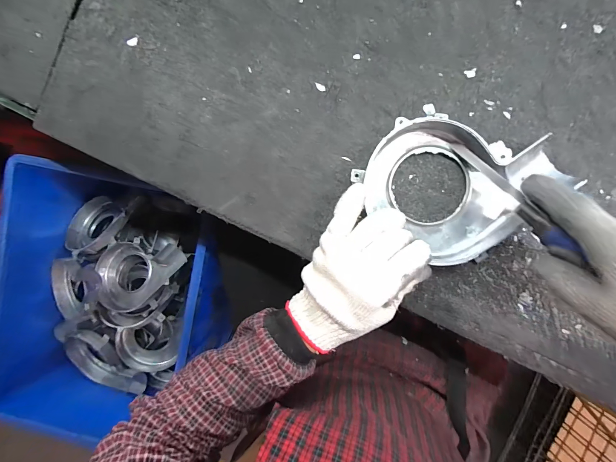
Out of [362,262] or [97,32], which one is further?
[97,32]

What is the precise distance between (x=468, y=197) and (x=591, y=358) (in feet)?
0.740

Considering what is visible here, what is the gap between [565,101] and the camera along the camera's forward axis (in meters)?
0.322

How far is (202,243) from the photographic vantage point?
0.536 meters

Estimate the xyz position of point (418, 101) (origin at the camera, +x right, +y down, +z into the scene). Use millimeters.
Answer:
(122, -144, 331)

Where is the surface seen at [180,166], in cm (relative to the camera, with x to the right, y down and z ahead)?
(-15.0, -7.7, 35.1)

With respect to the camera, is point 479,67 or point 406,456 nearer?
point 406,456

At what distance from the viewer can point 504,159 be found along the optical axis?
0.983 ft

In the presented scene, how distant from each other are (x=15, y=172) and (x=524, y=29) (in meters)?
0.821

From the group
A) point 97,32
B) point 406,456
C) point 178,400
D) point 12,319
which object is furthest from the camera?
point 12,319

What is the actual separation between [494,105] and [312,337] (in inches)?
12.50

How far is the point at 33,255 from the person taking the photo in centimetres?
62.0

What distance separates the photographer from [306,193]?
13.50 inches

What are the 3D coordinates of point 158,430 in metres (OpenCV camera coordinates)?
(-0.145, 0.192, 0.288)

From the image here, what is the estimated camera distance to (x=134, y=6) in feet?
1.136

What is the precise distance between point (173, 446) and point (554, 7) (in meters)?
0.596

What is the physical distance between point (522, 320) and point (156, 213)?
2.419ft

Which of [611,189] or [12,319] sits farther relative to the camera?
[12,319]

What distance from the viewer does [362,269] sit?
0.285 m

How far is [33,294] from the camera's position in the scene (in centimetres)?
64.4

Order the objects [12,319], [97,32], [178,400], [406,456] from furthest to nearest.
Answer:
[12,319], [97,32], [178,400], [406,456]

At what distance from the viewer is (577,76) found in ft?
1.051

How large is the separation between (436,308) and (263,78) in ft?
1.080
